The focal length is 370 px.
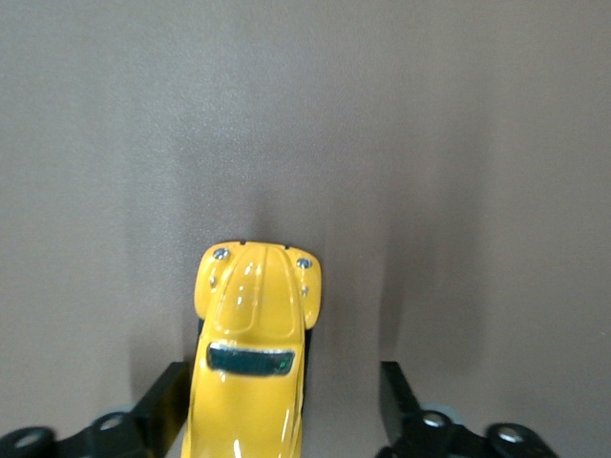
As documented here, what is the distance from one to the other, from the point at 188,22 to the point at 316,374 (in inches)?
5.97

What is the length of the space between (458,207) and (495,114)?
42 mm

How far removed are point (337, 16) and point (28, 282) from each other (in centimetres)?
16.3

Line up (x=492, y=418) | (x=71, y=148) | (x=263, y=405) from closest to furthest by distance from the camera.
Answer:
(x=263, y=405) → (x=71, y=148) → (x=492, y=418)

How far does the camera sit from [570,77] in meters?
0.157

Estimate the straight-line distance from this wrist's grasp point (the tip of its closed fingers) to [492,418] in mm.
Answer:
95

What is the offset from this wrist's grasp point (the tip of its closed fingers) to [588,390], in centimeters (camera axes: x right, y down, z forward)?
(13.8, 1.0, 0.3)

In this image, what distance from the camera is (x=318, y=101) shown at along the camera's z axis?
0.490 feet

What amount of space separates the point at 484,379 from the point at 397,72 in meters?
0.138

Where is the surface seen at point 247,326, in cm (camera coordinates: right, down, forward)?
(-2.0, 3.1, 12.3)

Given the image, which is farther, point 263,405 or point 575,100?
point 575,100

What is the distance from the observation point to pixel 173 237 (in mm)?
148

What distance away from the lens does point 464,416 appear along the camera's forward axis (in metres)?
0.163

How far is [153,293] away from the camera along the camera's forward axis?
0.149 m

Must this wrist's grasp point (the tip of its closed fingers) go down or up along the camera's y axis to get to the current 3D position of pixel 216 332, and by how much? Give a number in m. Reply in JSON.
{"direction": "up", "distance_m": 0.029}

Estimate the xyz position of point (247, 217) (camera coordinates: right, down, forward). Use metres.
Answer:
(-0.025, -0.007, 0.150)

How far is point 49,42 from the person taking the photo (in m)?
0.140

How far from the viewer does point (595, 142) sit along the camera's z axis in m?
0.160

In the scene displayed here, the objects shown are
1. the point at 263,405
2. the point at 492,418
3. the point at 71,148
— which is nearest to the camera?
the point at 263,405

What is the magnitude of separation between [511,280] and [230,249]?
121mm

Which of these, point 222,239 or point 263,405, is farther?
point 222,239

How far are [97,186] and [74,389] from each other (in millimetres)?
83

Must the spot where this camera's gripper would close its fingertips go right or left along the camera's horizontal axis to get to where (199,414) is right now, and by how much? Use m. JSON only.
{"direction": "left", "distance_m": 0.025}

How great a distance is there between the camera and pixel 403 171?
0.506ft

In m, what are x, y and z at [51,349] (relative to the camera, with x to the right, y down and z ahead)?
(-0.103, 0.047, 0.147)

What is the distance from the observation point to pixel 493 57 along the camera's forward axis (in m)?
0.154

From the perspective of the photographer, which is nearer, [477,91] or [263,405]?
[263,405]
